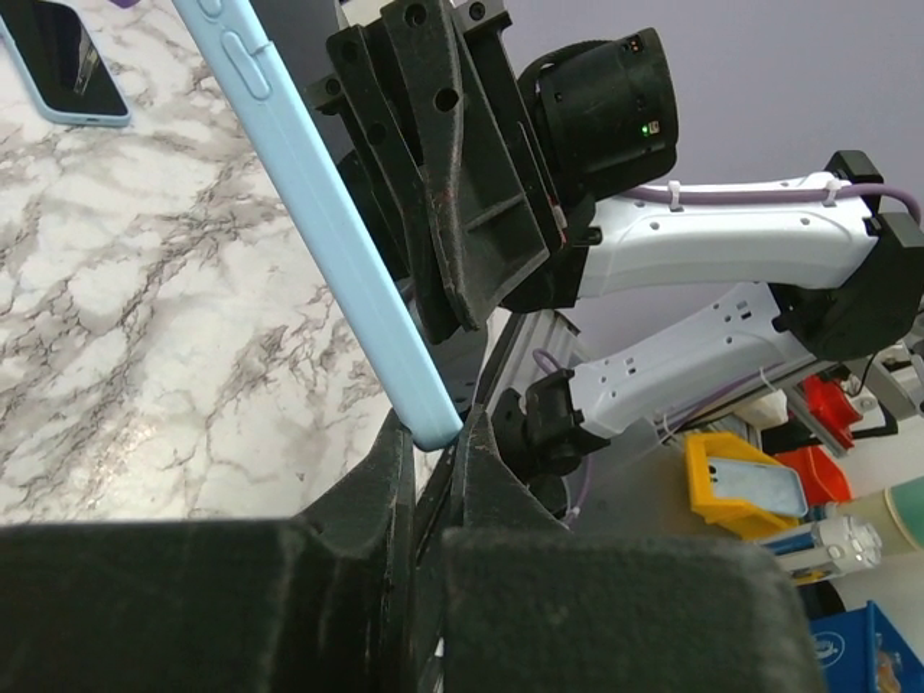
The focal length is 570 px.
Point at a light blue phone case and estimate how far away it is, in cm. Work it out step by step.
Position in the image: (225, 29)
Edge pixels: (298, 229), (352, 200)
Span in pixels = sqrt((352 - 298)**2 + (229 - 200)**2) = 61 px
Physical span ~ 1.2 cm
Depth = focal length * physical span / span in pixels = 570 * 1.2 / 61 = 11.2 cm
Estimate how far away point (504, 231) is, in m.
0.205
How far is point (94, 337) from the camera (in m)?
0.440
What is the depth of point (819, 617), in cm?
200.4
